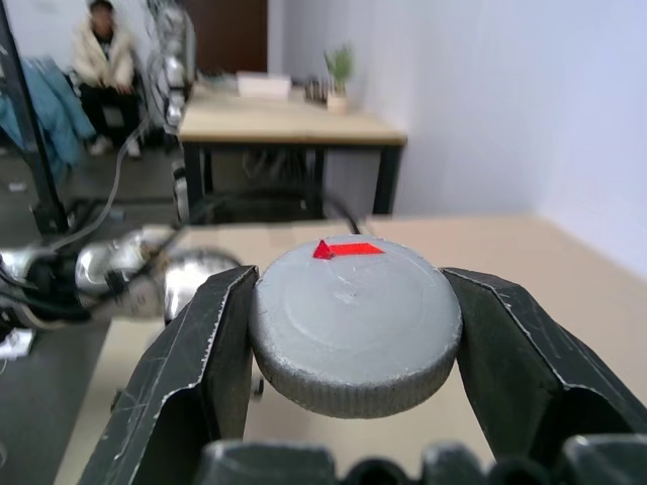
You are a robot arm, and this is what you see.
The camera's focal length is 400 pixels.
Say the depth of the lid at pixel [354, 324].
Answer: 3.3 in.
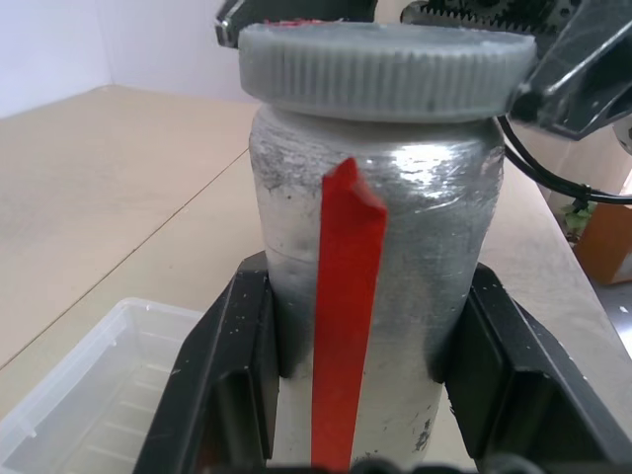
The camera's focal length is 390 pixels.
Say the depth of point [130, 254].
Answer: 12.7 in.
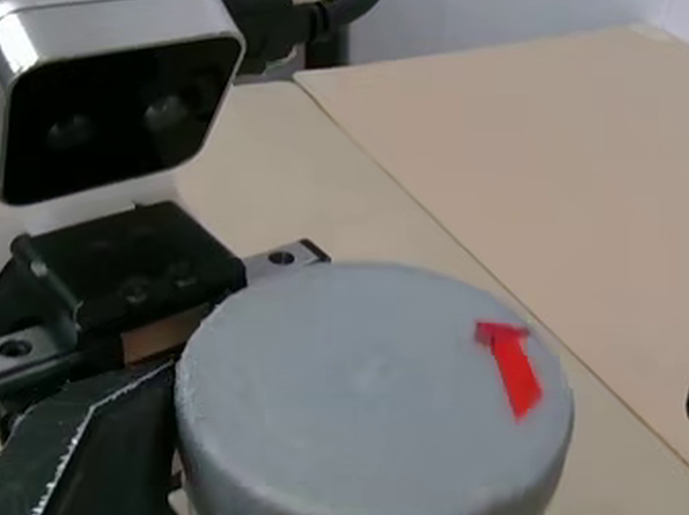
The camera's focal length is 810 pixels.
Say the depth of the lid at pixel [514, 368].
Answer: 3.9 in.
